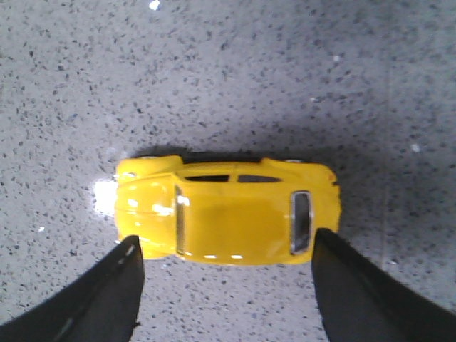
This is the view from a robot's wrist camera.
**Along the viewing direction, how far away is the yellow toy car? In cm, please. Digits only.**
14.1

